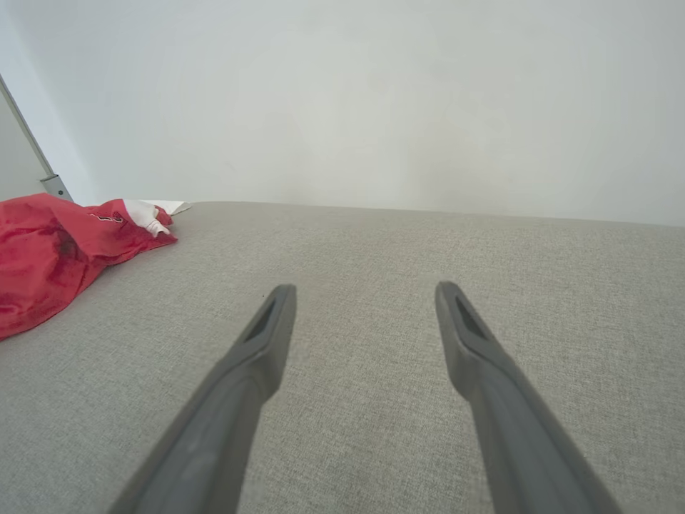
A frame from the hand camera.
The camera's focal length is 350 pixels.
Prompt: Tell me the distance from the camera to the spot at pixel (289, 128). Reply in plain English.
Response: The camera is separated from the spot at pixel (289, 128) by 68.3 cm.

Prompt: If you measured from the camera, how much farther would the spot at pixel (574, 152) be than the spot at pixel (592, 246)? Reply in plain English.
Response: The distance from the camera to the spot at pixel (574, 152) exceeds that to the spot at pixel (592, 246) by 17.5 cm.

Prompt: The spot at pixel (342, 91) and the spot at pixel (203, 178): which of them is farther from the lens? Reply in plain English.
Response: Depth comparison of the spot at pixel (342, 91) and the spot at pixel (203, 178): the farther is the spot at pixel (203, 178).

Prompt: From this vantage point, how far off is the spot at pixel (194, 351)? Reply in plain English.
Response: The picture puts the spot at pixel (194, 351) at a depth of 26.8 cm.

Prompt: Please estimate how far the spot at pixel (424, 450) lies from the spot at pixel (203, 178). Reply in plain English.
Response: The straight-line distance between the spot at pixel (424, 450) and the spot at pixel (203, 178) is 83.6 cm.

